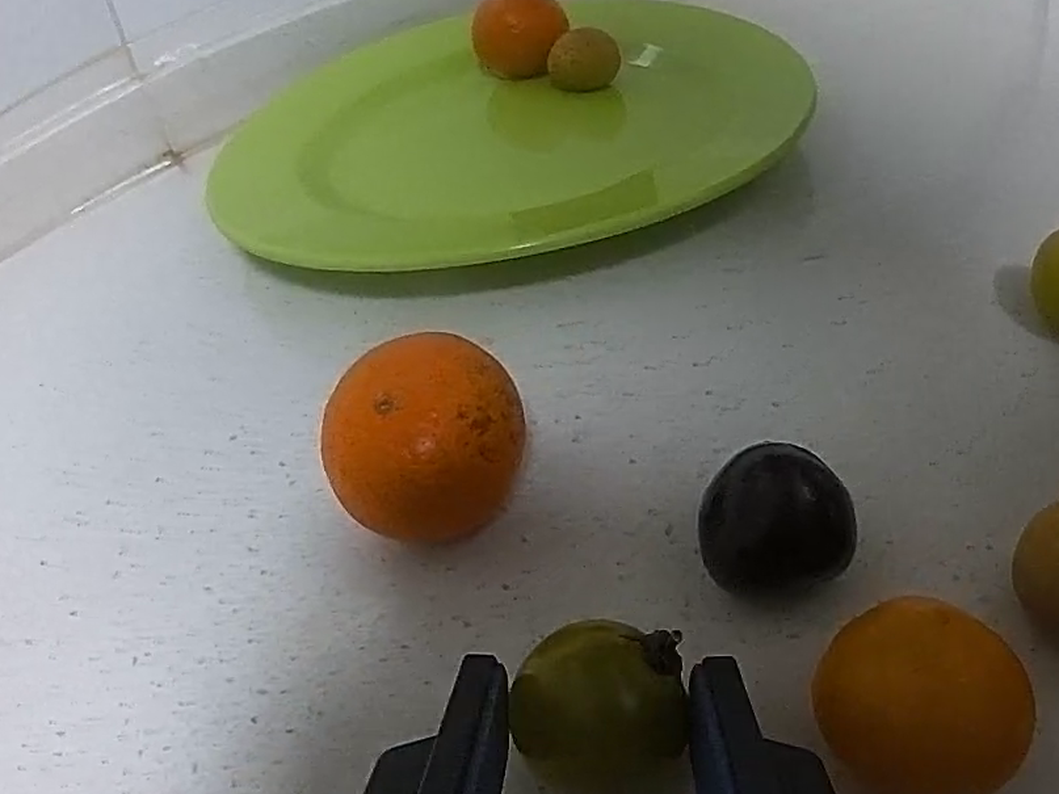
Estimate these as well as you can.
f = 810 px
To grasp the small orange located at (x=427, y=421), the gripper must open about 3.8cm.
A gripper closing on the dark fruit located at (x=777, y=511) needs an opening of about 2.7cm.
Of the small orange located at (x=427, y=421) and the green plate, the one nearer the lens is the small orange.
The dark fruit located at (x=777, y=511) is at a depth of 13.1cm.
